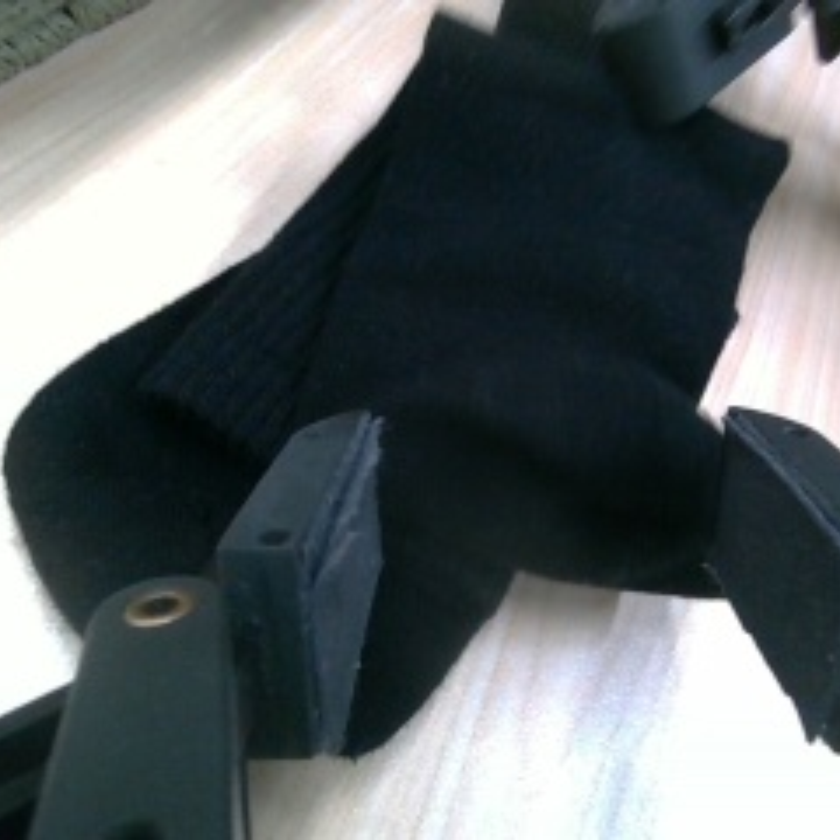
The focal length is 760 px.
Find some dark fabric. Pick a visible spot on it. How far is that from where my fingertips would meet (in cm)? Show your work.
Where the fingertips would meet: at (542, 470), depth: about 11.4 cm
Dark fabric: at (488, 288), depth: about 14.5 cm
Forward = object depth - fingertip depth = 14.5 - 11.4 = 3.1 cm
Right of the fingertips: about -0.8 cm
Down from the fingertips: about -3.3 cm
Distance = sqrt(forward^2 + right^2 + down^2) = sqrt(3.1^2 + (-0.8)^2 + (-3.3)^2) = 4.6 cm
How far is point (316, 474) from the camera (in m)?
0.081
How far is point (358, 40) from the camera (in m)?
0.209
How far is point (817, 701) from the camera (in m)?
0.078
